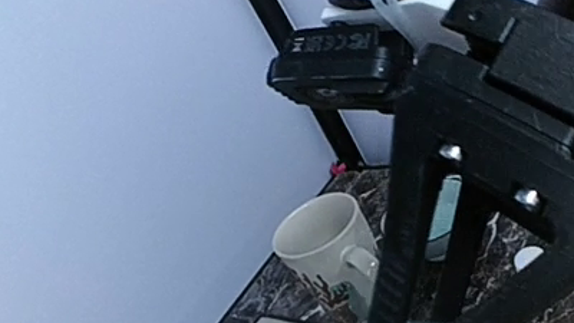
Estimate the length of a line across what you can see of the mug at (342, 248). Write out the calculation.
Actual span: about 8.0 cm
Opposite edges: (306, 283), (368, 225)
Span in the image = sqrt((368 - 306)^2 + (283 - 225)^2) = 85 px
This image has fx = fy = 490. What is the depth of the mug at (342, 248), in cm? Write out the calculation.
Distance from the camera = focal length * actual span / span in the image = 490 * 8.0 / 85 = 46.1 cm
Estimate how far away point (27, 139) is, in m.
0.502
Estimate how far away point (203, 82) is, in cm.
68.7
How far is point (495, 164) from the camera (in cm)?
10.5
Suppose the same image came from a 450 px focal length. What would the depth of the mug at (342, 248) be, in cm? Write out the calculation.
Distance from the camera = focal length * actual span / span in the image = 450 * 8.0 / 85 = 42.4 cm
